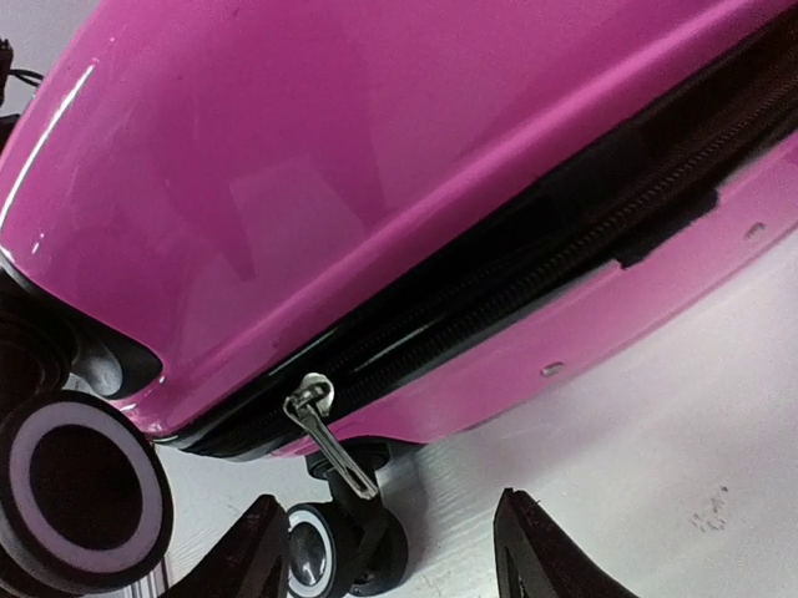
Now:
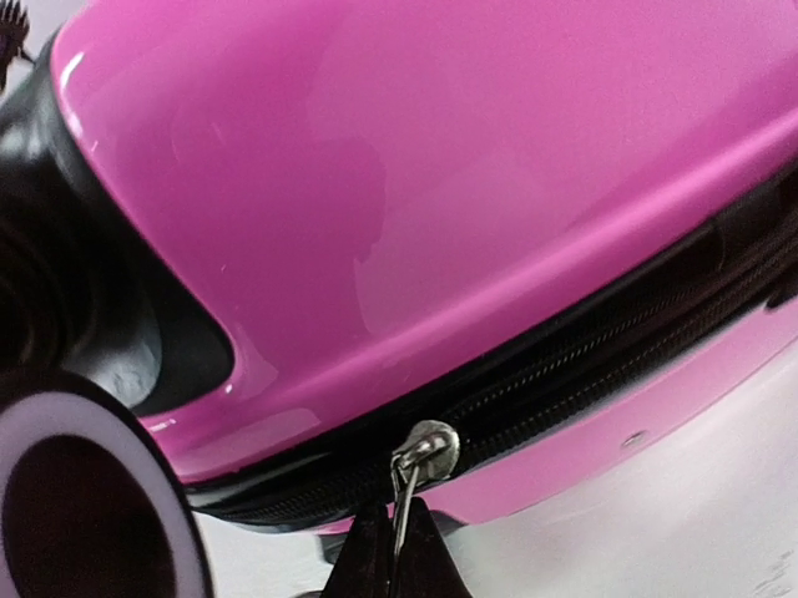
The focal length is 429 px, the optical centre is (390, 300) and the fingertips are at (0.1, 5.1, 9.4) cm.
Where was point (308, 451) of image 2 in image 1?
[231, 404]
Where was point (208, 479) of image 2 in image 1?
[178, 429]
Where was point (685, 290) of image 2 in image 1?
[502, 261]
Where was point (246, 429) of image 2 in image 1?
[186, 396]
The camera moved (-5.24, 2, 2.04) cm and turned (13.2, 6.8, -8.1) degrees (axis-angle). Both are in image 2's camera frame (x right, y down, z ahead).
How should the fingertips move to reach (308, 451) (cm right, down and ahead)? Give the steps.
In image 1: (231, 404)
Lens distortion: too large to triangulate
Estimated depth ≈ 8.8 cm
Right of the camera ≈ -1.8 cm
Down from the camera ≈ 3.3 cm
Offset = (right, down, depth) − fingertips = (-1.8, 3.3, 8.8) − (0.1, 5.1, 9.4) = (-1.9, -1.8, -0.6) cm
Would the fingertips close on that exact spot? no
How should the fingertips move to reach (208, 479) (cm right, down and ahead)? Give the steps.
In image 1: (178, 429)
Lens distortion: too large to triangulate
Estimated depth ≈ 9.2 cm
Right of the camera ≈ -4.4 cm
Down from the camera ≈ 4.4 cm
Offset = (right, down, depth) − fingertips = (-4.4, 4.4, 9.2) − (0.1, 5.1, 9.4) = (-4.5, -0.7, -0.2) cm
Would the fingertips close on that exact spot? maybe
